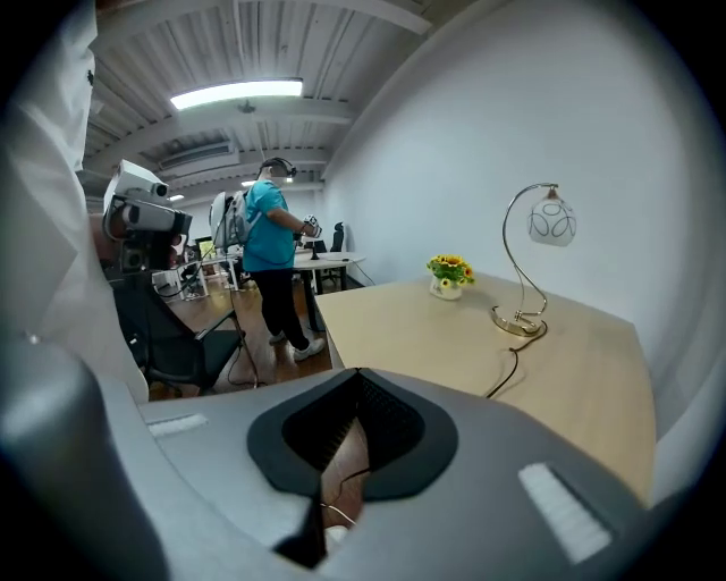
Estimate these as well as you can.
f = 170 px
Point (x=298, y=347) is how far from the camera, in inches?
Close to 53.8 inches.
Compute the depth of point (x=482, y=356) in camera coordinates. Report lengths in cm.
It's 31.6 centimetres away.
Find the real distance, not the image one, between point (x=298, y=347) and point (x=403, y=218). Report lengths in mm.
About 1617 millimetres apart.
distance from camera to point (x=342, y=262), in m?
Depth: 1.526 metres.
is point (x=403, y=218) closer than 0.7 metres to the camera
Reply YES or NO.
NO
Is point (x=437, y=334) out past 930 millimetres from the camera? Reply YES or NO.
NO
